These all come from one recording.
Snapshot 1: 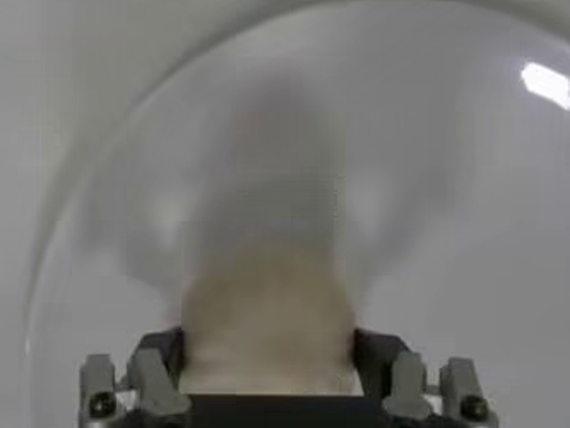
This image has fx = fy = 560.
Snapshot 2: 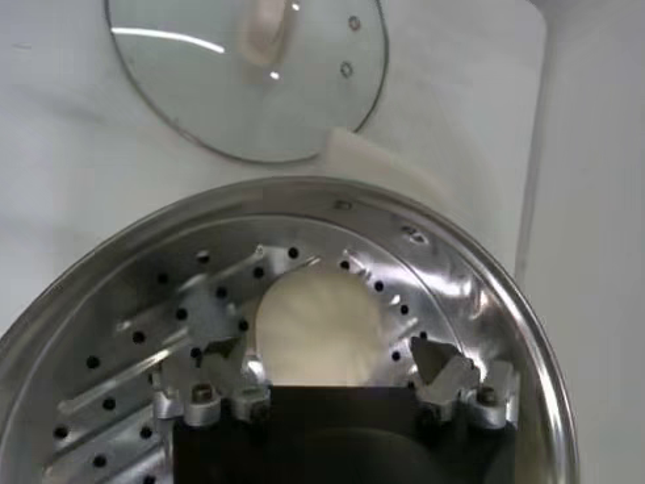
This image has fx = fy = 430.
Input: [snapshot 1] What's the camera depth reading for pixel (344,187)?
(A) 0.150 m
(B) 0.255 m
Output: B
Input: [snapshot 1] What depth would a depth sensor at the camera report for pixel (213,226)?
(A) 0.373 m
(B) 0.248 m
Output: B
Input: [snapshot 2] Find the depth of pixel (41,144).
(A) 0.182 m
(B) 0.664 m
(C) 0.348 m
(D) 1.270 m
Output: C
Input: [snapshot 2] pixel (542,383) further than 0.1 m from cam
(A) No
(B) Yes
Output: B
